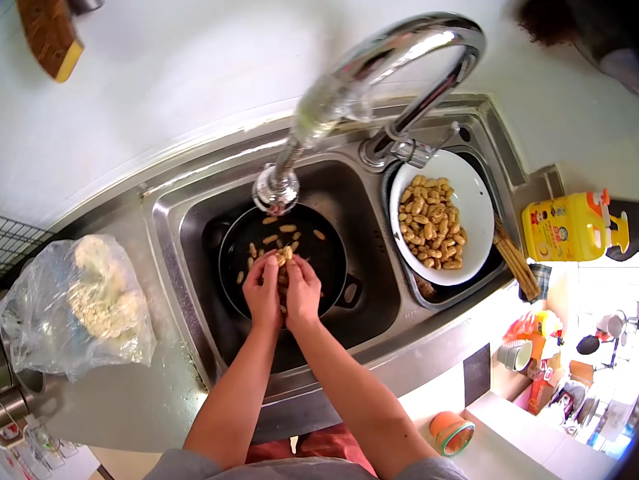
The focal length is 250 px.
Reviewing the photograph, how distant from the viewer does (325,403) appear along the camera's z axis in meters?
0.41

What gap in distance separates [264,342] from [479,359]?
1.58 m

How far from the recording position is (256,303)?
387 millimetres

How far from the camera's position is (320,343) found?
14.13 inches

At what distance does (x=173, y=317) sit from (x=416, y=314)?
44.4 centimetres

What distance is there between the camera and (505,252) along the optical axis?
0.47m

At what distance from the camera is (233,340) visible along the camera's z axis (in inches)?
18.68

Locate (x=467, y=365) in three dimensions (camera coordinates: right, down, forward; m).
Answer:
(0.950, 0.776, 1.253)

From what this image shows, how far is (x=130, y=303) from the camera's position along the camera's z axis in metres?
0.30

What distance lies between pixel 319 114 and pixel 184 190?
33.7 centimetres

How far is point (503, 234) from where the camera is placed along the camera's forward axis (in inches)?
18.55

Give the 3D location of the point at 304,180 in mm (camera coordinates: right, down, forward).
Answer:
(-32, -132, 559)

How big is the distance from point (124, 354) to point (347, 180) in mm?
486

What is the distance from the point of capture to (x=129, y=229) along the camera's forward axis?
36.2cm

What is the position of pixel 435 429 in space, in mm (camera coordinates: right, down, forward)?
(726, 1116, 1076)

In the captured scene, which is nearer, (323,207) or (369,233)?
(369,233)

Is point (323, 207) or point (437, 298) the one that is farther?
point (323, 207)

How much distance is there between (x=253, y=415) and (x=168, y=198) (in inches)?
14.78

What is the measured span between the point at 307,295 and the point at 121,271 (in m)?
0.29

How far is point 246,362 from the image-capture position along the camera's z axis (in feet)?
1.10
